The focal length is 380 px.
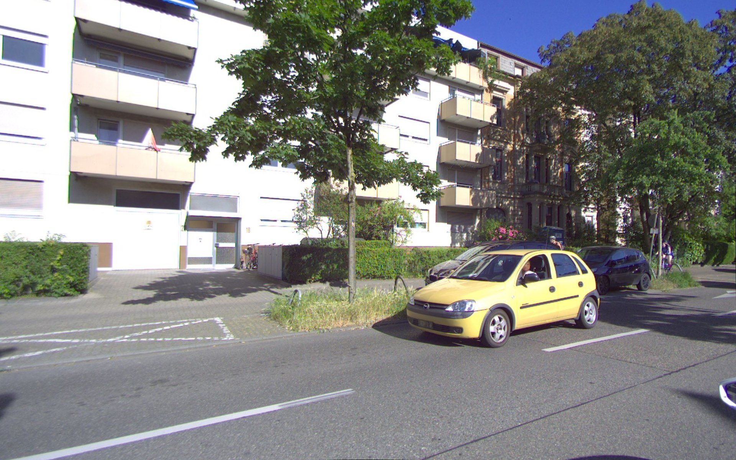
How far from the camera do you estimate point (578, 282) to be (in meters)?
6.76

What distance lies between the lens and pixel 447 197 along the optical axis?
77.3 ft

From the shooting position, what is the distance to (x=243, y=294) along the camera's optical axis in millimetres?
10026

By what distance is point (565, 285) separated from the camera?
6.52 m

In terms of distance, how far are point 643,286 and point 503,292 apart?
10.9 meters

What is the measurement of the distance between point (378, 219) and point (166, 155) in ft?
30.9

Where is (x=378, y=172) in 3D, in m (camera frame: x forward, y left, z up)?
(8.60, -0.18, 1.32)

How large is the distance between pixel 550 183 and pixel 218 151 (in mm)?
27582

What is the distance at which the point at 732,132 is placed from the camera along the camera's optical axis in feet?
63.7

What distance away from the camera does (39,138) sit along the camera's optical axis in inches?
569

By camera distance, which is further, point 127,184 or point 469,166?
point 469,166

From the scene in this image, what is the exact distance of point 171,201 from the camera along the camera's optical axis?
1671cm

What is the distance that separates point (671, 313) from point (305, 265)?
9456 mm

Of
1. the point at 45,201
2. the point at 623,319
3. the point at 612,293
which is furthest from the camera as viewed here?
the point at 45,201

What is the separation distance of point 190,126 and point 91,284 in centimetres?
785

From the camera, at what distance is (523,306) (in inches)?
232

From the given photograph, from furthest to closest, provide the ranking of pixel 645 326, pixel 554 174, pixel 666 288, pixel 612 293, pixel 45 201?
pixel 554 174, pixel 45 201, pixel 666 288, pixel 612 293, pixel 645 326

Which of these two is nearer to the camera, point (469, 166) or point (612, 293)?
point (612, 293)

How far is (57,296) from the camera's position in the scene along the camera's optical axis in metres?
8.84

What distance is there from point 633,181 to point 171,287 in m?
16.4

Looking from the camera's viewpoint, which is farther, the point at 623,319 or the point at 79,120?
the point at 79,120

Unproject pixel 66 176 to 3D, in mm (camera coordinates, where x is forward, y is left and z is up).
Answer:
(14756, 11885, 2122)

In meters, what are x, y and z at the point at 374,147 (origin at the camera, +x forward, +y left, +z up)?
(8.44, -0.08, 1.84)
